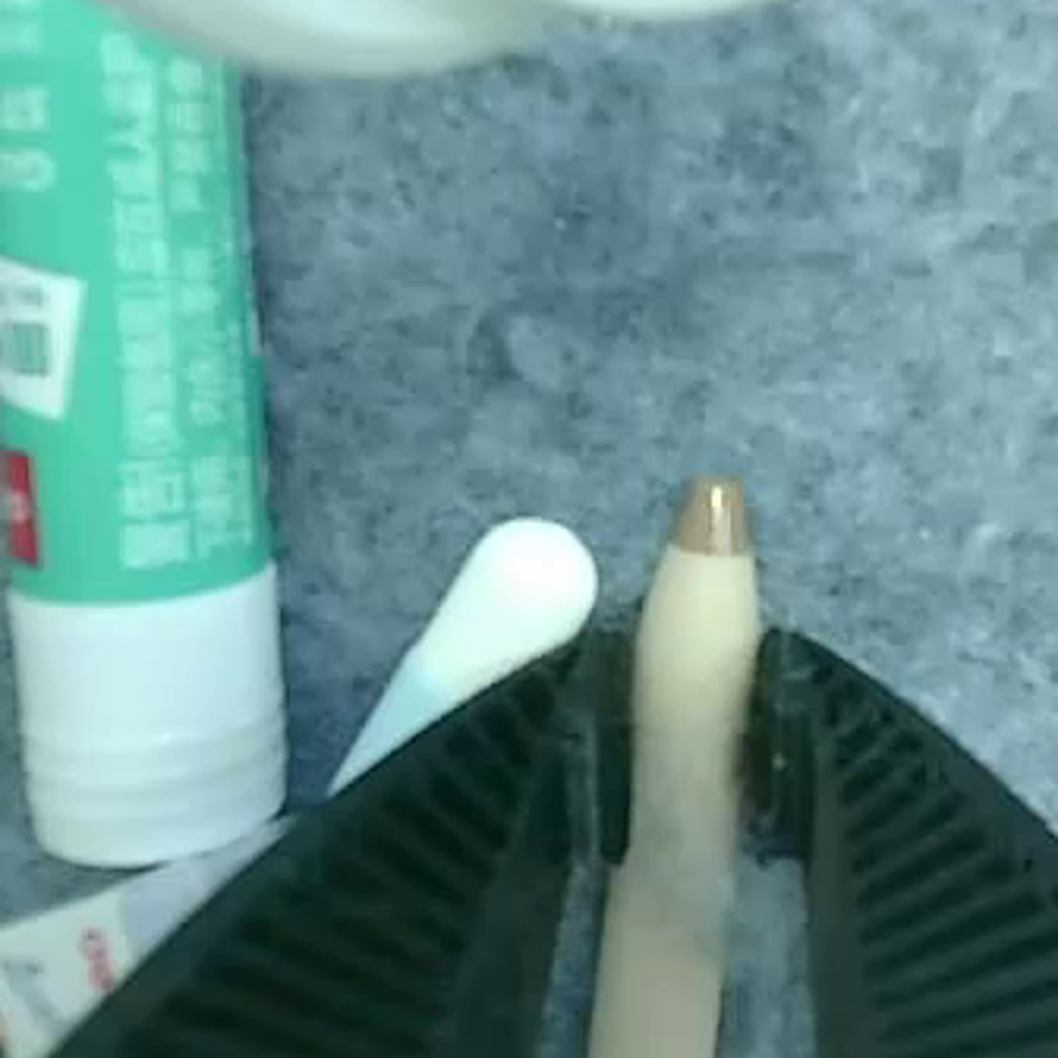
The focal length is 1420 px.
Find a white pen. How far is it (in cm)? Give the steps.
Position in the image: (489, 599)
Edge pixels: (331, 783), (576, 538)
Apparent span = sqrt((576 - 331)^2 + (783 - 538)^2) = 346 px
True span: about 3.0 cm
Distance from the camera = focal length * true span / apparent span = 1420 * 3.0 / 346 = 12.3 cm
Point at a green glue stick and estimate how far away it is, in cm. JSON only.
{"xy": [111, 376], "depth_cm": 10.4}
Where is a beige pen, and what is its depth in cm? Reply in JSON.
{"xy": [688, 565], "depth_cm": 11.7}
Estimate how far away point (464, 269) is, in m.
0.12
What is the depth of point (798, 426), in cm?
12.0
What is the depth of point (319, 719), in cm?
12.8
